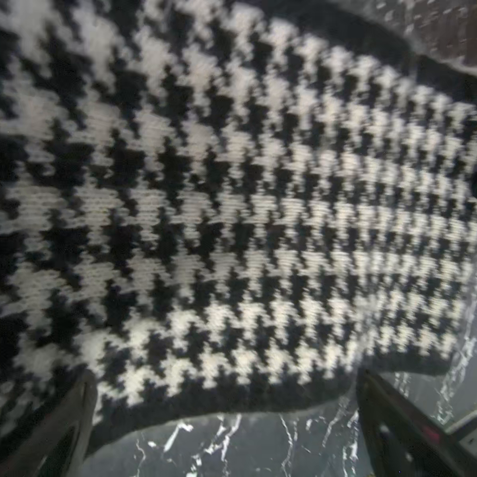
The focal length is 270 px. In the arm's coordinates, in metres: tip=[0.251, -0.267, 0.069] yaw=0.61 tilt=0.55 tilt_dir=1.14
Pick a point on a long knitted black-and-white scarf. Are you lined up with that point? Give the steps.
Long knitted black-and-white scarf: pixel (163, 192)
Spot straight below the gripper: (185, 321)
Error right in the picture: about -0.008 m
Error up in the picture: about 0.062 m
Picture right, in the arm's axes = (cos(yaw), sin(yaw)) = (cos(0.61), sin(0.61)) = (0.820, 0.573)
Picture up, in the arm's axes = (-sin(yaw), cos(yaw)) = (-0.573, 0.820)
Move = error right * picture right + error up * picture up = -0.008 * (0.820, 0.573) + 0.062 * (-0.573, 0.820) = (-0.042, 0.046) m
Goal = tip + move = (0.251, -0.267) + (-0.042, 0.046) = (0.209, -0.221) m
Length of the move = sqrt((-0.042)^2 + 0.046^2) = 0.062 m
Lined up (within 0.02 m)? 0.062 >= 0.02, so no
